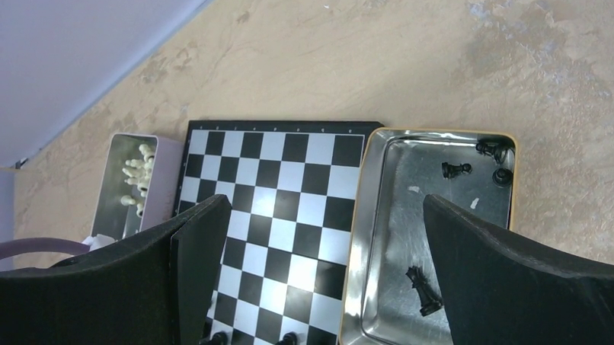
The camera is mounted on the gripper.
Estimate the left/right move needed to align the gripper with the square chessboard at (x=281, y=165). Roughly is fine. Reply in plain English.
0.05 m to the left, more or less.
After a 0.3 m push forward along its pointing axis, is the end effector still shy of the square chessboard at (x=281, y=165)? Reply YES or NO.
NO.
